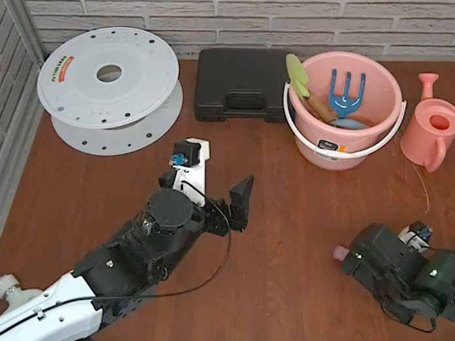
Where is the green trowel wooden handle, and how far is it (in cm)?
(295, 70), 94.7 cm
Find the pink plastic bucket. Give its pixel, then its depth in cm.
(353, 102), 101.0 cm
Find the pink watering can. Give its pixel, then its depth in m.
(432, 125), 0.951 m
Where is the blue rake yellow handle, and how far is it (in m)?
(346, 104), 1.006 m
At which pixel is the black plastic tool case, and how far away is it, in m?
(229, 87), 1.076 m
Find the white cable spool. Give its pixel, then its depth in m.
(118, 90), 1.031 m
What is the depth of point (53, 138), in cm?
107.1
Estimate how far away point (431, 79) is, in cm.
104.2
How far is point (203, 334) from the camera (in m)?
0.819
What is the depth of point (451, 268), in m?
0.607
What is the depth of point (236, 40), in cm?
122.7
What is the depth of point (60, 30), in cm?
120.7
